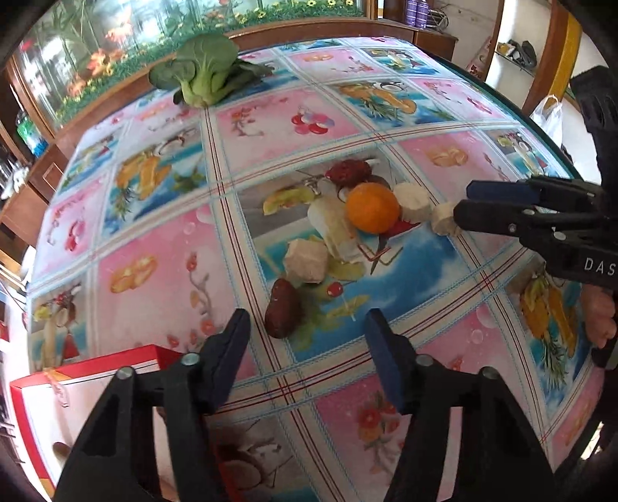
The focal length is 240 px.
What is the distance between the camera and the spot at <266, 267> in m? Leave out the unit. Answer: 0.141
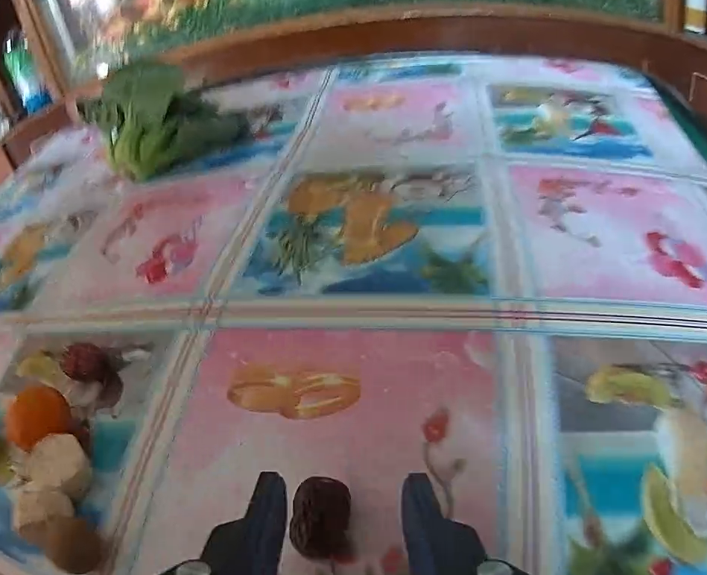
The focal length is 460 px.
What is the distance between the camera and the spot at <231, 122> in m? Leave out the unit. Answer: 0.353
